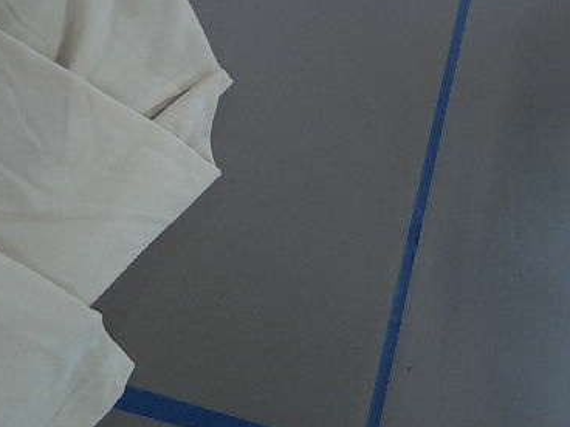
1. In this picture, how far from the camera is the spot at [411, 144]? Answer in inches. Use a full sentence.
In camera coordinates, the spot at [411, 144] has a depth of 17.0 in.
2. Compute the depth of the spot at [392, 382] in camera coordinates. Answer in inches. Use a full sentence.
The z-distance from the camera to the spot at [392, 382] is 16.2 in.
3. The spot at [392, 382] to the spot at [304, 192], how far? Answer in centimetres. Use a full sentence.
The 3D distance between the spot at [392, 382] and the spot at [304, 192] comes to 12.4 cm.
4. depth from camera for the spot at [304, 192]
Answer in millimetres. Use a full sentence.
From the viewpoint of this photo, the spot at [304, 192] is 370 mm away.
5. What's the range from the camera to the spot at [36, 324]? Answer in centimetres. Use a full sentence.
Seen from the camera, the spot at [36, 324] lies at a depth of 24.7 cm.
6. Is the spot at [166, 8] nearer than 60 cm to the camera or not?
Yes.
